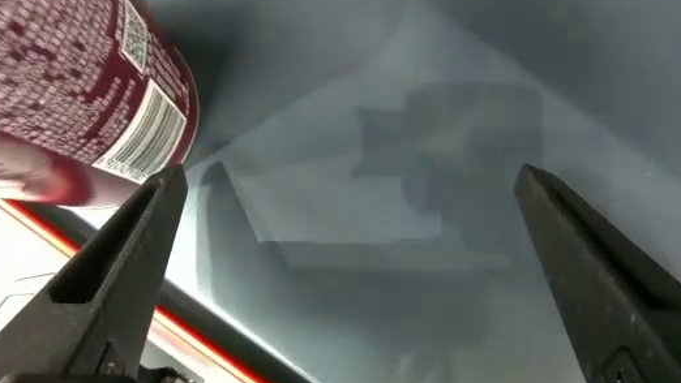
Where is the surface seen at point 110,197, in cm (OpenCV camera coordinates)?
(-6.9, 0.2, 12.5)

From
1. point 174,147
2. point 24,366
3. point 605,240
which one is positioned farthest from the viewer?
point 174,147

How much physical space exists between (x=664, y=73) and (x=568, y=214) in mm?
100

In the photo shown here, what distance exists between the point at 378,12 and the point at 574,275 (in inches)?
4.22

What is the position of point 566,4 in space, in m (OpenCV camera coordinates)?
(0.083, -0.069, 0.162)

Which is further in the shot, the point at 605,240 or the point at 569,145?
the point at 569,145

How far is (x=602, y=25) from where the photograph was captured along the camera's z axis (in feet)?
0.535

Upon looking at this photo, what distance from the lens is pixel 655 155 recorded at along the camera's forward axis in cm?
16.1

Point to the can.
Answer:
(43, 65)

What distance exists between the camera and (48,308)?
0.240 ft

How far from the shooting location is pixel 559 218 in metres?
0.106

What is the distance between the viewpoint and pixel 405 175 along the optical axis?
15.3 cm

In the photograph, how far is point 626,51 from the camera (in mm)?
163

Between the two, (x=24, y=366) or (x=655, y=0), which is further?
(x=655, y=0)

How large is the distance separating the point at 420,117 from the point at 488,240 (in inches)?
1.94

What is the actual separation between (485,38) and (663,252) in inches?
3.90

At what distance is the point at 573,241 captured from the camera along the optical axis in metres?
0.100

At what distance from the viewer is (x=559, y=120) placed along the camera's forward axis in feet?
0.517
